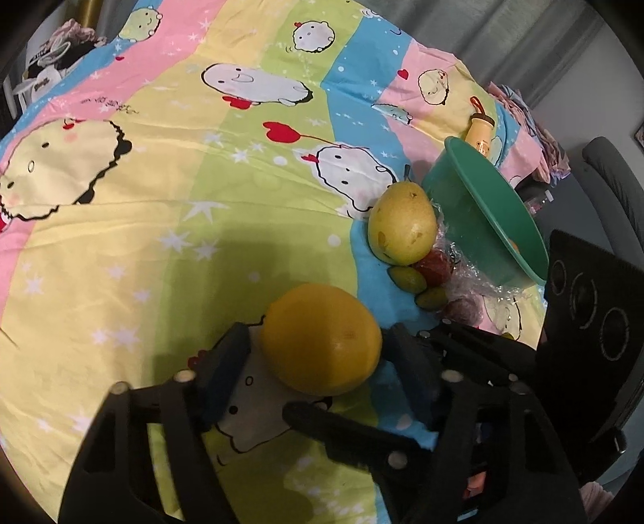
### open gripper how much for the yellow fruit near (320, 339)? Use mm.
About 49 millimeters, judging by the image.

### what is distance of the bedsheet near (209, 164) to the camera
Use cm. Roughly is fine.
Roughly 16 centimeters from the viewpoint.

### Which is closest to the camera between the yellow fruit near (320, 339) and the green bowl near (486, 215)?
The yellow fruit, I think.

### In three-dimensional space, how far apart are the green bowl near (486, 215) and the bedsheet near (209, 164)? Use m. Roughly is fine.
They're about 0.22 meters apart.

